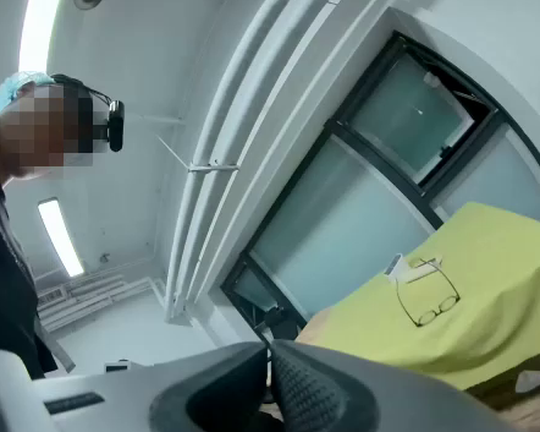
Say the depth of the spot at pixel (290, 249). Give it in metres. Round it.
1.9
What's the camera depth reading for the spot at pixel (210, 141)? Give it in metres. Round it.
1.1
Between the spot at pixel (210, 141) and the spot at pixel (373, 256), how far is it? Give it in metres. Round it.
1.5
Which has the lower depth value, the spot at pixel (411, 284) or the spot at pixel (215, 219)?
spot at pixel (411, 284)
Is the distance from the camera to the spot at pixel (373, 256) greater than the distance to the spot at pixel (295, 257)?
no
What is the distance between the camera and the spot at pixel (136, 165)? Give it in metres. Round it.
2.0
